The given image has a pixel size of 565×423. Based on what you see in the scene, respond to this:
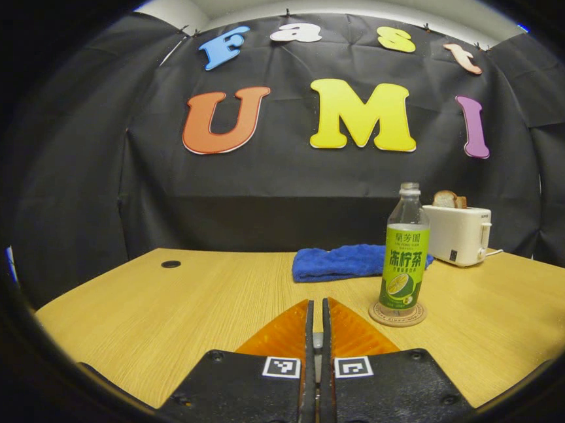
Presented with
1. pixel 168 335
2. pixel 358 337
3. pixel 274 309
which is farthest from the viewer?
pixel 274 309

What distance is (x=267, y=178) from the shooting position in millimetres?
597

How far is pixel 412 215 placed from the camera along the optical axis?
0.695 feet

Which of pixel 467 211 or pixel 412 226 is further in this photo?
pixel 467 211

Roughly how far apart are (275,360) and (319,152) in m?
0.595

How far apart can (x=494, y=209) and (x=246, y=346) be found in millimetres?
904

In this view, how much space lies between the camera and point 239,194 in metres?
0.603

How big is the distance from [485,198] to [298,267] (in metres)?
0.739

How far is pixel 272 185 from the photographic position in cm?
59.4

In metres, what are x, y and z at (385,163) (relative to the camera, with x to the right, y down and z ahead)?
(0.303, -0.168, 0.556)

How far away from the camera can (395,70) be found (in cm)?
53.3

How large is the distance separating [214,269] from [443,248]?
55.9cm

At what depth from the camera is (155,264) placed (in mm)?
464

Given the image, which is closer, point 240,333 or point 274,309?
point 240,333

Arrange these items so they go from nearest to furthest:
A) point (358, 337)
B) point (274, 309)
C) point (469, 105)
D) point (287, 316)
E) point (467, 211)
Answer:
point (358, 337), point (287, 316), point (274, 309), point (467, 211), point (469, 105)

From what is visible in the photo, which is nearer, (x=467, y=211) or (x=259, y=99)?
(x=467, y=211)

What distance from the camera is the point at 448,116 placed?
1.635 feet

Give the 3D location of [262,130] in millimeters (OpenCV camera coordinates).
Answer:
(-70, -288, 611)

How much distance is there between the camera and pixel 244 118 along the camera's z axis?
0.621 m

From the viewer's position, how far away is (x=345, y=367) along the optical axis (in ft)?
0.187

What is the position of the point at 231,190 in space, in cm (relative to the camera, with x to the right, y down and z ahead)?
(-15.4, -7.1, 60.6)

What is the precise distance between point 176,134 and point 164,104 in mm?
199

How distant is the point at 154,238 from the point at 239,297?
50.0cm
